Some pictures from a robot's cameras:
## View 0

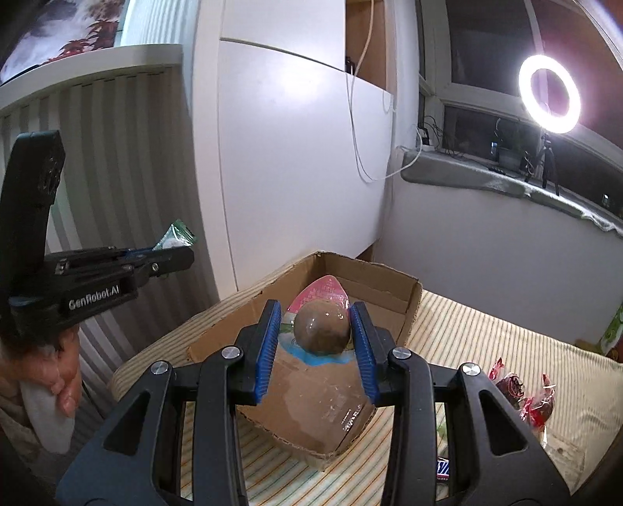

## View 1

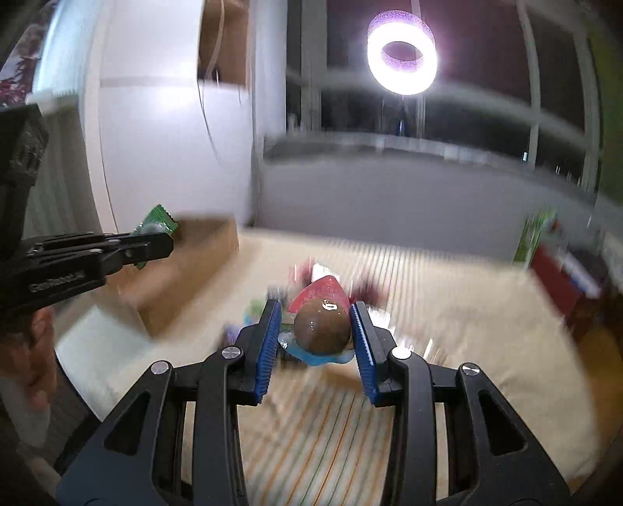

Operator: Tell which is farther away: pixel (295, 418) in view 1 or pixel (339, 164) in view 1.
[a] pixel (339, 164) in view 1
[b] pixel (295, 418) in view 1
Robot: a
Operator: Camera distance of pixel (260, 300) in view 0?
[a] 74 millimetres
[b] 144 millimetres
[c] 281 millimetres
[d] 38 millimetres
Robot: c
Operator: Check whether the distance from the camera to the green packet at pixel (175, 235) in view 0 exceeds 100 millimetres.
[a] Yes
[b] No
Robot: a
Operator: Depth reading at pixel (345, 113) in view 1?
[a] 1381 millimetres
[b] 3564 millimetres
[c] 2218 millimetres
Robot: a
